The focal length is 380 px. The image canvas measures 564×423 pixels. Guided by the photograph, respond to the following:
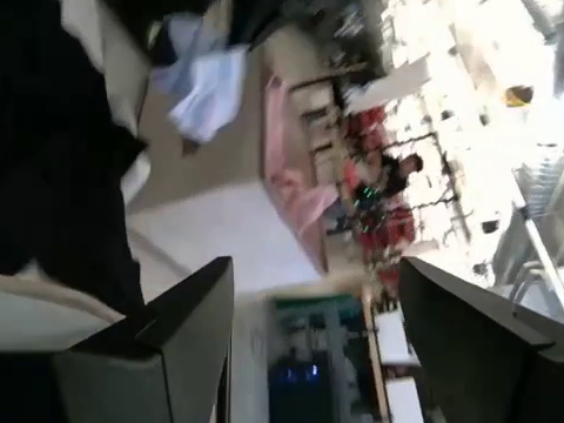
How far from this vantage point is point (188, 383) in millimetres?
69

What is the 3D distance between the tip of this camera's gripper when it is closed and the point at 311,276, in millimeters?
547

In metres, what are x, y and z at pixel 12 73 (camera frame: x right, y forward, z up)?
(-0.240, 0.327, 0.123)

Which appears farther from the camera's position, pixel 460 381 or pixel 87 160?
pixel 87 160

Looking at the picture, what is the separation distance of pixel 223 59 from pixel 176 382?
14.91 inches

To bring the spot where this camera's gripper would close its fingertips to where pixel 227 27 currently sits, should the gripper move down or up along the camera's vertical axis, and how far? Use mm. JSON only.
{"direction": "up", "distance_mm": 207}

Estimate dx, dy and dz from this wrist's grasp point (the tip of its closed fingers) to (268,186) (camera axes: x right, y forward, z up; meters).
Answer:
(-0.025, 0.334, 0.048)

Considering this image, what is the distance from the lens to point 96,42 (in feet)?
1.53

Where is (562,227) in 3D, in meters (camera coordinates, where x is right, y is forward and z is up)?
(2.480, 3.334, -0.141)

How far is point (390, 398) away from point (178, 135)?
289.4 centimetres

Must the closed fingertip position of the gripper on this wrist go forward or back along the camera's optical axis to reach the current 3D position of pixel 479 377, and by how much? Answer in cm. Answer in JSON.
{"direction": "back", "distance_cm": 4.2}

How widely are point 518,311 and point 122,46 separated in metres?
0.64

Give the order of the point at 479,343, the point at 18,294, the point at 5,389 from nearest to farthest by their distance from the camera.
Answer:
the point at 5,389 < the point at 479,343 < the point at 18,294

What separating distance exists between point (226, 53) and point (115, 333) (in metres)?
0.38

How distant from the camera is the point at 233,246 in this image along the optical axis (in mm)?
559

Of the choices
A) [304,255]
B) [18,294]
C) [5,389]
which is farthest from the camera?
[304,255]

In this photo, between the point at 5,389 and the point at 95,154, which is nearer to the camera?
the point at 5,389

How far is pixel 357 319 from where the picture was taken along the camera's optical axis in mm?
3357

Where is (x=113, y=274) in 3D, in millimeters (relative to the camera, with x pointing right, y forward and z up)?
(-195, 431, -73)

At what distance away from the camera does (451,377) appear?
77 millimetres

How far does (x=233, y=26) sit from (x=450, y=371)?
38.6cm

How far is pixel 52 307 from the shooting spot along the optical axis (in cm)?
14.9

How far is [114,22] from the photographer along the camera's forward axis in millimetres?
564

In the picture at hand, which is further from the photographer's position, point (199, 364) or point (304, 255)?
point (304, 255)

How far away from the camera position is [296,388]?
3.13 m

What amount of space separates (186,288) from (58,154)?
37.3cm

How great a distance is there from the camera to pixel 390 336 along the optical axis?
9.978ft
